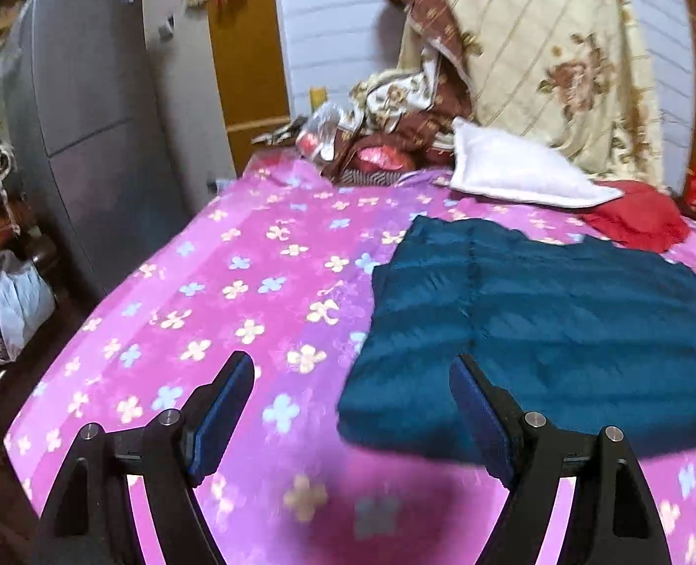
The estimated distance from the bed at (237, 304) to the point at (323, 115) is 71.0 cm.
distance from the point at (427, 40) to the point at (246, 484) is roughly 103.8 cm
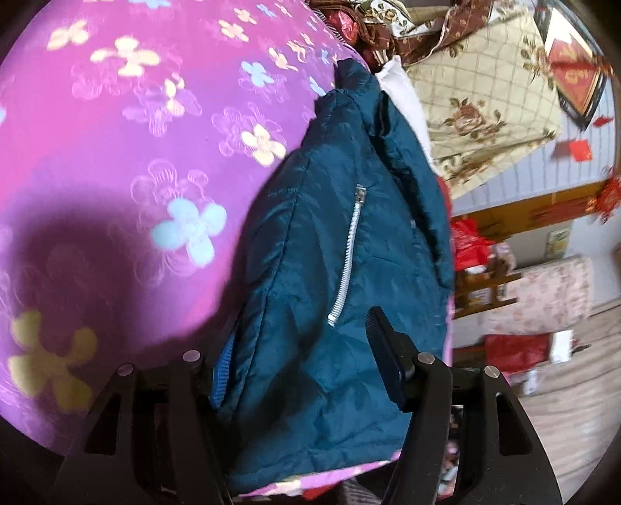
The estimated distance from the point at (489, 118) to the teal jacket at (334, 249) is 119.3 cm.
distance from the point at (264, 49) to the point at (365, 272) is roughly 26.1 cm
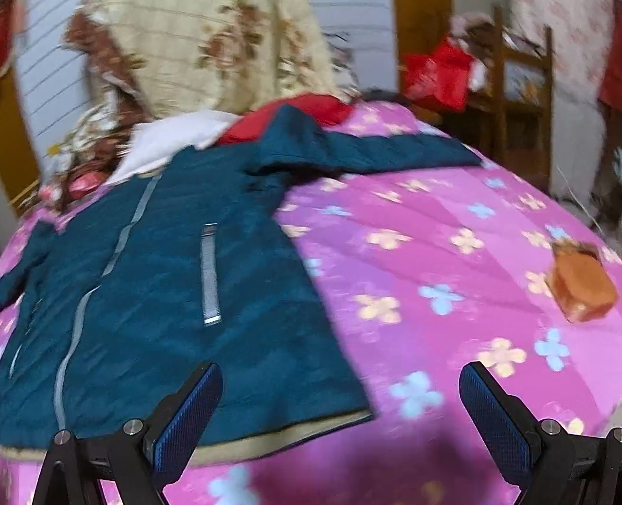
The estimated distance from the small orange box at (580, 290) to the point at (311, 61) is 100.7 cm.
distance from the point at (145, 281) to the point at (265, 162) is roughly 24.6 cm
